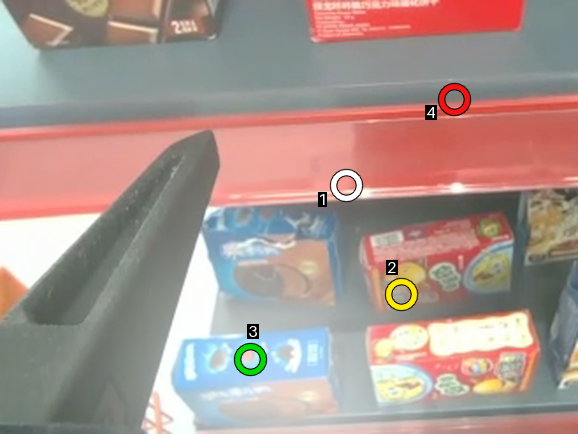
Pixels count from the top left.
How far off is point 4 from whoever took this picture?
234 mm

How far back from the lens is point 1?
245 mm

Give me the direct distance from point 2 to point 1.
352 mm

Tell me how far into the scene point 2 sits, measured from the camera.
574 mm

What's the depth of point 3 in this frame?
505 mm

